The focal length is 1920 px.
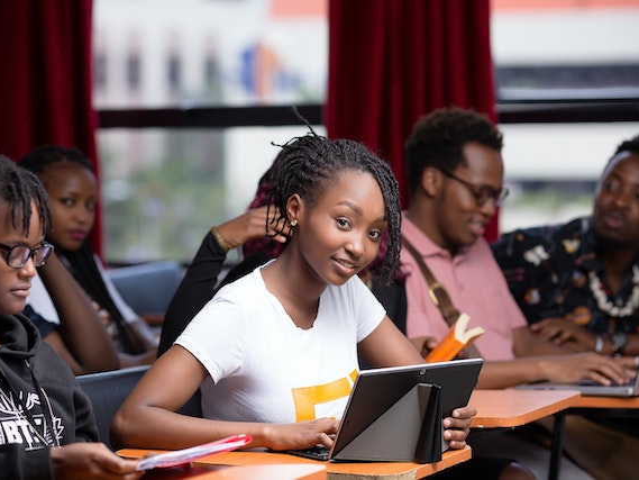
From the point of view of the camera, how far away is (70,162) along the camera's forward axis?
640 centimetres

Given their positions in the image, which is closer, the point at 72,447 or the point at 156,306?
the point at 72,447

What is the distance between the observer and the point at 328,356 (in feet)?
13.4

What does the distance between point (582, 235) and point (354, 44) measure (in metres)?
1.90

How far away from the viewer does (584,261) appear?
267 inches

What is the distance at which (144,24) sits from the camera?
956 centimetres

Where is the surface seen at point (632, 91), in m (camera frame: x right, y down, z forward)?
(1.36, -0.64, 8.35)

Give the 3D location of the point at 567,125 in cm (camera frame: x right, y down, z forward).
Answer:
(109, -50, 841)

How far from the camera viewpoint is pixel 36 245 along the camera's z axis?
11.7ft

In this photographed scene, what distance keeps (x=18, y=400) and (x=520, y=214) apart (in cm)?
537

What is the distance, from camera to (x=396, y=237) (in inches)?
167

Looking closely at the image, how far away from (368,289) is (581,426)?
1.48 meters

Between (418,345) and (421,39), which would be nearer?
(418,345)

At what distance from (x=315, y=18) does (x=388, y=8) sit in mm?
843

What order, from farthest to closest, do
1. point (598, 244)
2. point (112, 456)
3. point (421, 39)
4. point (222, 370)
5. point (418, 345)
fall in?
point (421, 39), point (598, 244), point (418, 345), point (222, 370), point (112, 456)

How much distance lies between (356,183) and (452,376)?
0.50 m

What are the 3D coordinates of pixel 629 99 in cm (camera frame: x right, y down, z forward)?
(134, -61, 828)

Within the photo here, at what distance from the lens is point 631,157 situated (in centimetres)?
683

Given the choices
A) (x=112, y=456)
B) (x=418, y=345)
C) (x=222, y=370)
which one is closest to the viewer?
(x=112, y=456)

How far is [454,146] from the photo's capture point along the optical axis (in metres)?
5.90

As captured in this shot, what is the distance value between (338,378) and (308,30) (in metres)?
5.25

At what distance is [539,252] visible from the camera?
6845 mm

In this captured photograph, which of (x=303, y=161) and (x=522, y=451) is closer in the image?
(x=303, y=161)
